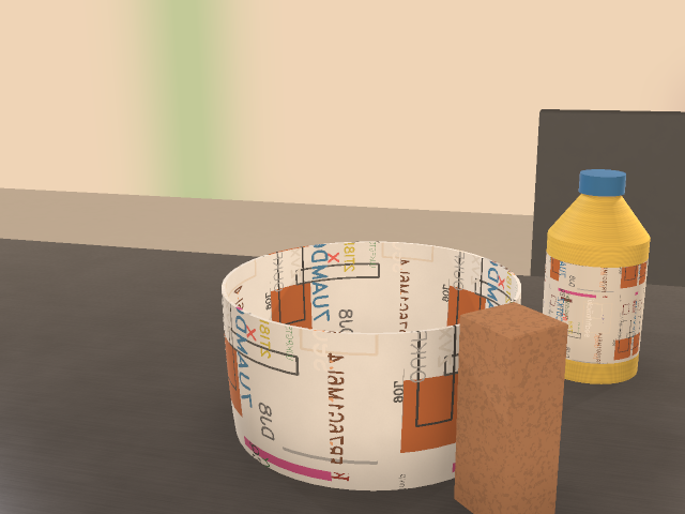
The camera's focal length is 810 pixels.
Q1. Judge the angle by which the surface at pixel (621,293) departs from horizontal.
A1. 90°

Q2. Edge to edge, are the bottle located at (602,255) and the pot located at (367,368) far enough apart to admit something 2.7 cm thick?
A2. yes

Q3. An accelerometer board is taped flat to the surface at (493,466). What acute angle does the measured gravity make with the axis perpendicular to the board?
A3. 90°

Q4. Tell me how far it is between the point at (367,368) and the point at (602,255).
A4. 20.7 cm

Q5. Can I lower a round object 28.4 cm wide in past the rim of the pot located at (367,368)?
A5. no

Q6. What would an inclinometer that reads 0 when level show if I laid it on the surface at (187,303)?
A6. 0°

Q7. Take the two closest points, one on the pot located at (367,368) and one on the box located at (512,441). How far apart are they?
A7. 1.3 cm

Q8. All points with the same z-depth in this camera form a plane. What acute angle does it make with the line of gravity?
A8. 16°

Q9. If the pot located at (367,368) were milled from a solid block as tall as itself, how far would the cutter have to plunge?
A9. 8.8 cm

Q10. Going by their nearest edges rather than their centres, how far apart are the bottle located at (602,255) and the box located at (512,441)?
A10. 14.4 cm

